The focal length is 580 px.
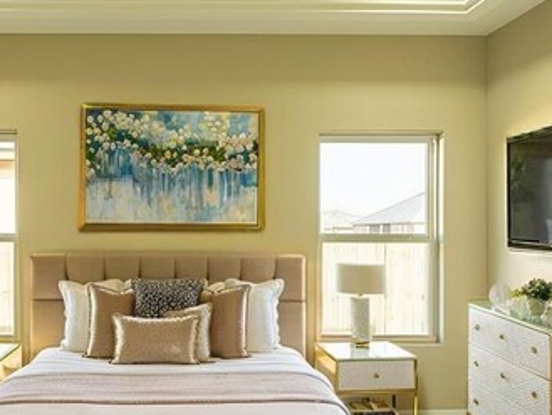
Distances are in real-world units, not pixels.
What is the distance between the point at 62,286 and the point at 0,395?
1.14 meters

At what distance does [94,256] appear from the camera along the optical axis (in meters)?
3.87

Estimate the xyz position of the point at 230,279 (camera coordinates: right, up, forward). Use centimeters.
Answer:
(-31, -49, 390)

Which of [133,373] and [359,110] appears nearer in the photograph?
[133,373]

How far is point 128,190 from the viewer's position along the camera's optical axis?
4.02 m

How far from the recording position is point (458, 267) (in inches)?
173

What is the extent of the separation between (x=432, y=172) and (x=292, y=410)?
8.13 feet

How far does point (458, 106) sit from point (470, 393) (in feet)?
6.54

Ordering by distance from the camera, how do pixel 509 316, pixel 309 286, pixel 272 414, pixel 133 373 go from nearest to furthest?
pixel 272 414 < pixel 133 373 < pixel 509 316 < pixel 309 286

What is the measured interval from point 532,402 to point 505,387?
0.88ft

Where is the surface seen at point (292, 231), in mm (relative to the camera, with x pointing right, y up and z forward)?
(106, -170, 4218)

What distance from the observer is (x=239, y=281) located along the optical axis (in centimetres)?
387

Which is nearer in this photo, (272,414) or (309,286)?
(272,414)

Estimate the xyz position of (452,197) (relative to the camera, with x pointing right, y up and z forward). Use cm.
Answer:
(124, 7, 440)

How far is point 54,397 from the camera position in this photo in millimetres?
2542

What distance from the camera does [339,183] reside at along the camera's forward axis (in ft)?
14.4

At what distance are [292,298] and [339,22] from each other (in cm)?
188

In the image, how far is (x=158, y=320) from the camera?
3325 mm

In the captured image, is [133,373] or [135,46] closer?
[133,373]

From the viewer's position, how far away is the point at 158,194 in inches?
160

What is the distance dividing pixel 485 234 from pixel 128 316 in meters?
2.63

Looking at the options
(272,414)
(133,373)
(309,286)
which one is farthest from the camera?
(309,286)

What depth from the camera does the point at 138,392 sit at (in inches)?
106
